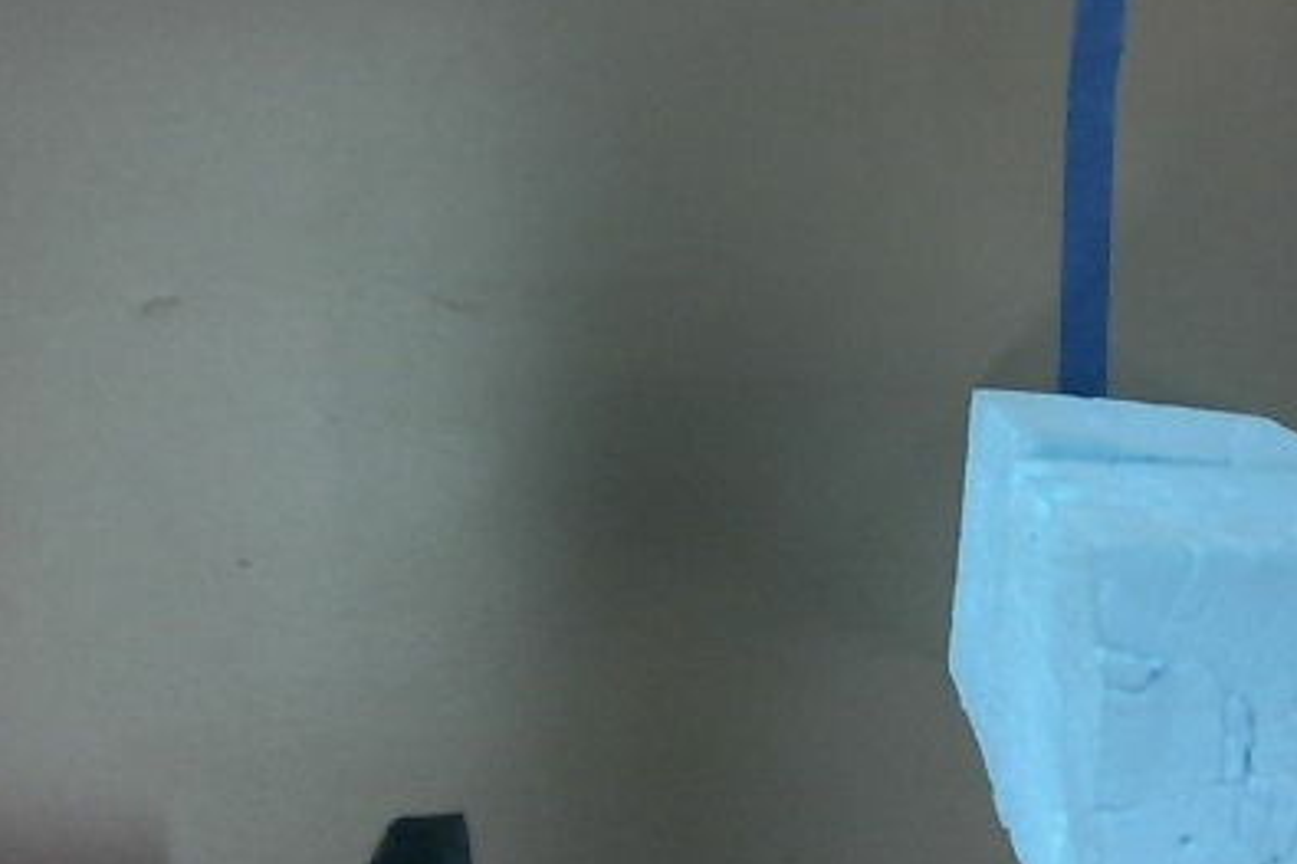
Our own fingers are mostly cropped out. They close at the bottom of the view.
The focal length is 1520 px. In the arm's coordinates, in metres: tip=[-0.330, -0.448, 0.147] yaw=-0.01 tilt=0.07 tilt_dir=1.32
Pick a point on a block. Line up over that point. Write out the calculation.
Block: at (1226, 638)
Spot straight below the gripper: (841, 545)
Offset right in the image: about 0.045 m
Offset up in the image: about 0.011 m (measured parallel to the ground, though from here the point appears below the landing spot)
Image right, in the arm's axes = (cos(yaw), sin(yaw)) = (cos(-0.01), sin(-0.01)) = (1.000, -0.010)
Image up, in the arm's axes = (-sin(yaw), cos(yaw)) = (0.010, 1.000)
Move = offset right * image right + offset up * image up = 0.045 * (1.000, -0.010) + 0.011 * (0.010, 1.000) = (0.045, 0.011) m
New position = tip + move = (-0.330, -0.448) + (0.045, 0.011) = (-0.285, -0.437) m
Distance to move = sqrt(0.045^2 + 0.011^2) = 0.046 m
Already lined up (within 0.02 m)? 0.046 >= 0.02, so no
